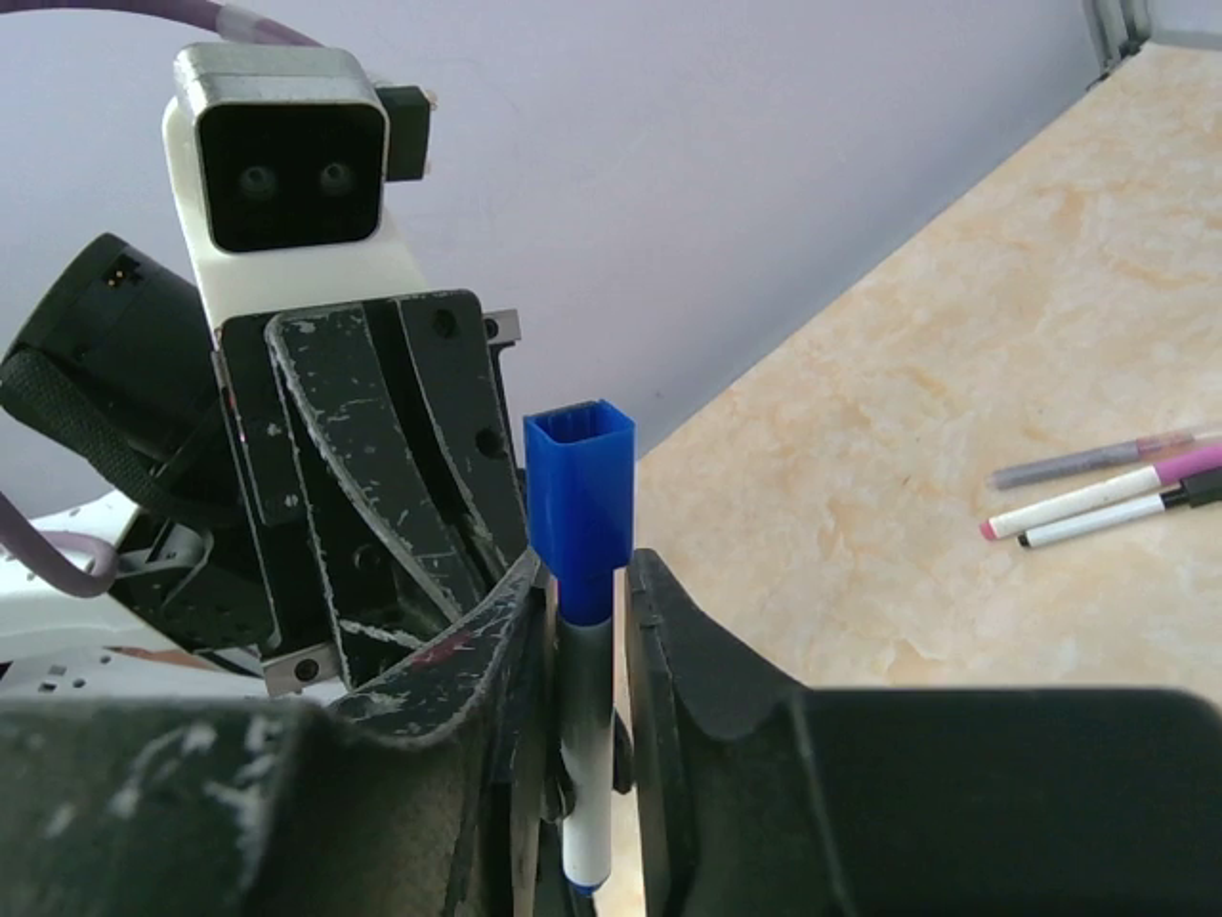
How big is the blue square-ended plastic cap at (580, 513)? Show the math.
Actual size ≈ 3.2 cm
Opposite edges: (580, 405), (580, 618)
Apparent size = 618 - 405 = 213 px
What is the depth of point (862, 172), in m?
0.674
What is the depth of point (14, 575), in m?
0.313
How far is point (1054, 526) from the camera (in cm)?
41.2
